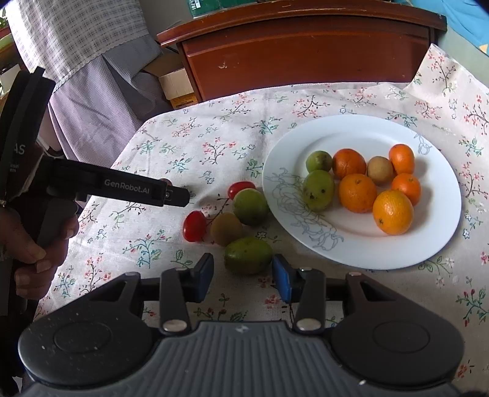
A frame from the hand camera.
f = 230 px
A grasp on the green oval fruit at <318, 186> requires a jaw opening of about 0.026 m.
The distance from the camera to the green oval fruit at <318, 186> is 0.176 m.
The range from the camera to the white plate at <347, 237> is 0.159 m.
